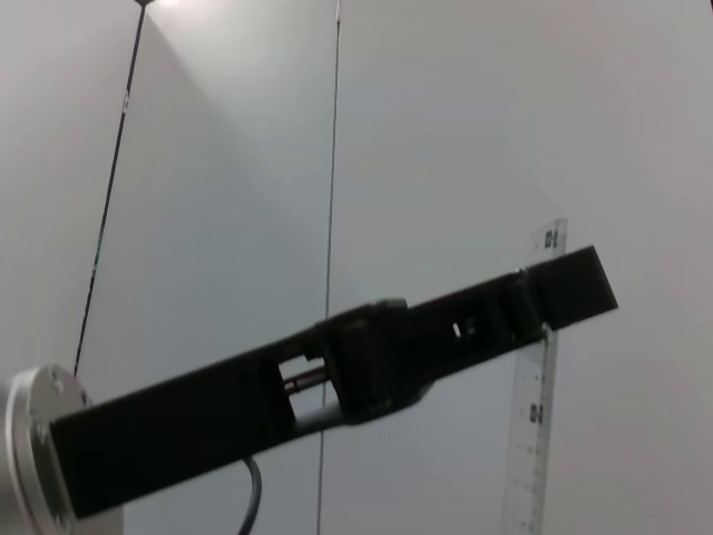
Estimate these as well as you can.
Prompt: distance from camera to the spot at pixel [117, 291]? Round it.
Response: roughly 90 cm

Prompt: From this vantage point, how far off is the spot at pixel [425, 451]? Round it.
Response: roughly 59 cm

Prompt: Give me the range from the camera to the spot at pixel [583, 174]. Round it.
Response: roughly 60 cm

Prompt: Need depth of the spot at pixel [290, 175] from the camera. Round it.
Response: roughly 80 cm

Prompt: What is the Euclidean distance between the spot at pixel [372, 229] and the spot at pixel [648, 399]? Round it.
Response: roughly 31 cm

